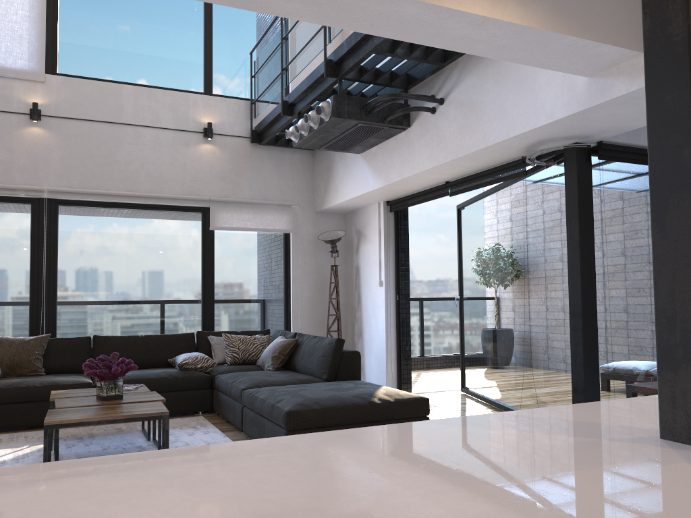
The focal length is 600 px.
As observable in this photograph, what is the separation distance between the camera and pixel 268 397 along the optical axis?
3.96 meters

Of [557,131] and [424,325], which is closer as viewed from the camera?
[557,131]

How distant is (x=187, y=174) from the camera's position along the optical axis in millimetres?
6534

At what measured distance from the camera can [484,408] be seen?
561cm

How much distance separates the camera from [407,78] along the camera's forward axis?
5.10 meters

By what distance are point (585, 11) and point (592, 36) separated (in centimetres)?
12

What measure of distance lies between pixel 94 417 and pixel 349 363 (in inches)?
81.0

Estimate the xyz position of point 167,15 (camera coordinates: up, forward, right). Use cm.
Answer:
(280, 661, -196)

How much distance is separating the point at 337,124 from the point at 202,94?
2.40 m

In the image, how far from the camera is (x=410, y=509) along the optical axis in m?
0.77

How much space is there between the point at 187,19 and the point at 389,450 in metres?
6.69

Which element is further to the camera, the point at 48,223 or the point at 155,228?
the point at 155,228

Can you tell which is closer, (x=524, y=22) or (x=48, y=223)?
(x=524, y=22)

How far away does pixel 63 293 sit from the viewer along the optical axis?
19.8 feet

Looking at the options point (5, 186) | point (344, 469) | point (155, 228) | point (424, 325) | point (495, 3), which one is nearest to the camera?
point (344, 469)

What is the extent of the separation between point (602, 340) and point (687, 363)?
3.29 meters

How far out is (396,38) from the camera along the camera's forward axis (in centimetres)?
283

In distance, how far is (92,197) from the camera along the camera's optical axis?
6104mm

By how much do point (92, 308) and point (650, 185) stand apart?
5936mm

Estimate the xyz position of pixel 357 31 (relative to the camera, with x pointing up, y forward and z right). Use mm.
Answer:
(1092, 2758, 58)

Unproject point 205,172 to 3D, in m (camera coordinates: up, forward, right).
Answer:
(1.06, 6.62, -1.55)

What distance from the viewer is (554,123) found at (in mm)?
3665

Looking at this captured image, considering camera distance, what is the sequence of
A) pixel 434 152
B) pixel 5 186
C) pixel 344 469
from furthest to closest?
pixel 5 186 > pixel 434 152 > pixel 344 469
